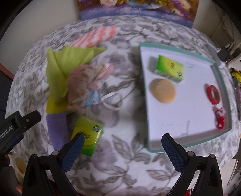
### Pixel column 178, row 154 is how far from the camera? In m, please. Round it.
Maybe 0.06m.

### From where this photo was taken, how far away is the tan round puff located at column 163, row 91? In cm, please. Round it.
I'd say 16cm.

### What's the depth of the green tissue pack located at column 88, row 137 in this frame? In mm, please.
Close to 139mm.

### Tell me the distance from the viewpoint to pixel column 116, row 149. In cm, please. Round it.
The depth is 16cm.

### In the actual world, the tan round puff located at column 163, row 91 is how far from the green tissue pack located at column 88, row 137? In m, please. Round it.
About 0.16m, straight-line.

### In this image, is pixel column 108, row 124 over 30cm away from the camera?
No

